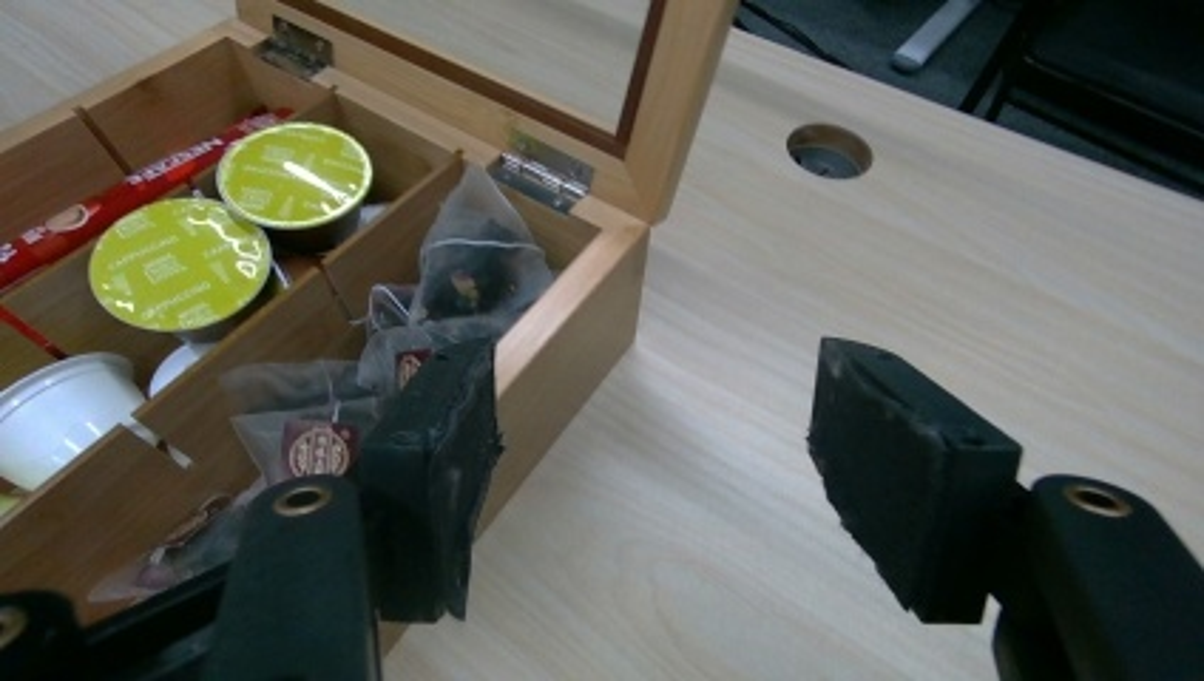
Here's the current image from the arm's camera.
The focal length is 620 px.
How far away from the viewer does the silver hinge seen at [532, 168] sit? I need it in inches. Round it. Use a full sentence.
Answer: The depth of the silver hinge seen at [532, 168] is 9 in.
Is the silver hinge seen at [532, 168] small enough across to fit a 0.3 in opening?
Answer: No
